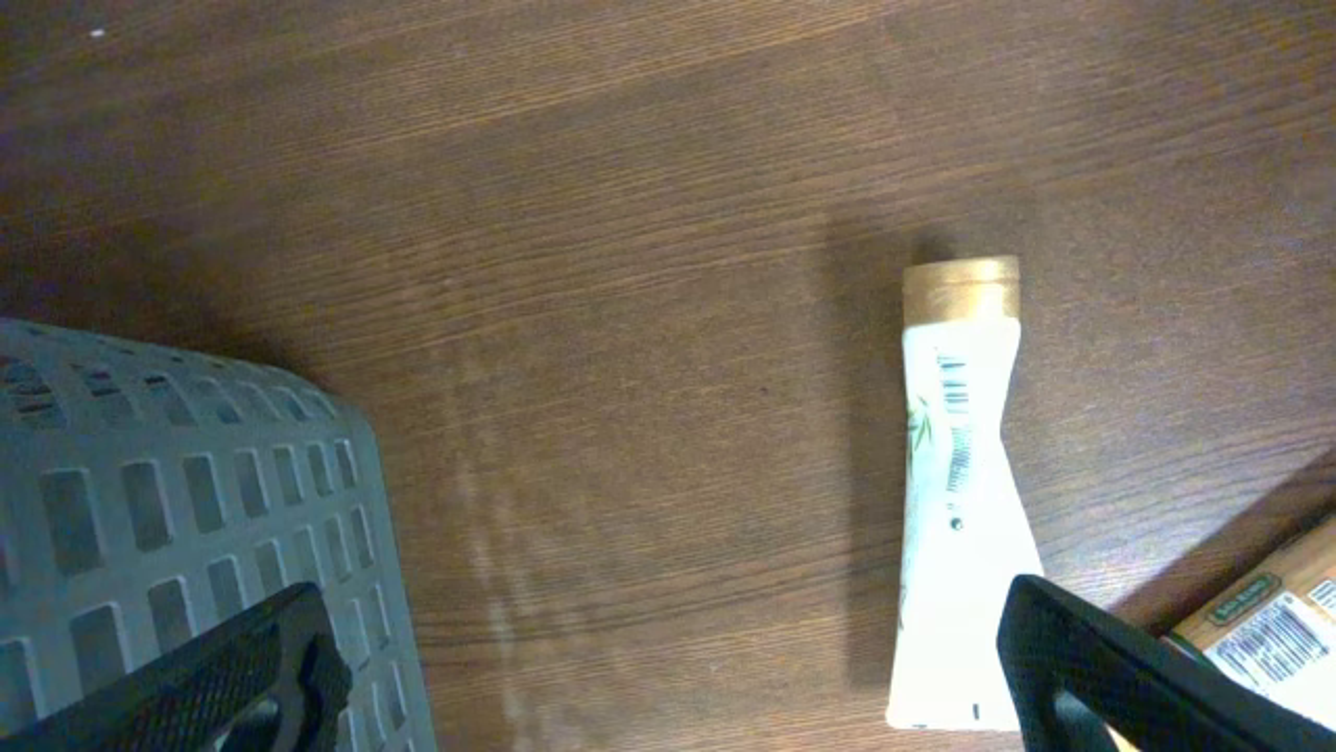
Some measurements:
how long the gold cap is, in cm?
=> approximately 4.7 cm
The gold cap less wide than 4 cm?
=> yes
Which lies at the greater depth: the grey slotted basket or the white tube?
=> the white tube
Report the point-to-point distance between the white tube at (971, 550) and the gold cap at (967, 289). I need it in cm.
=> approximately 11.4 cm
